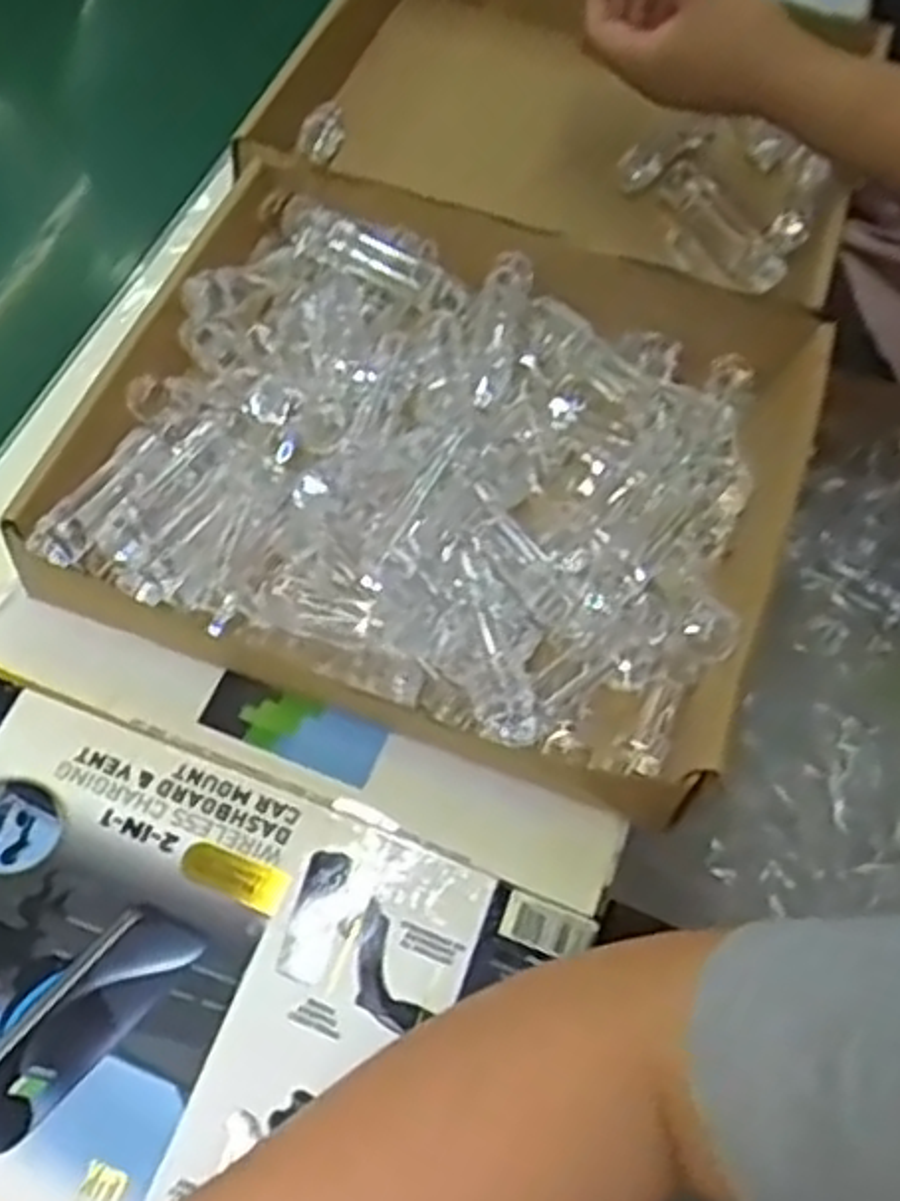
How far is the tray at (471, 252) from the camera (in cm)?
55.4
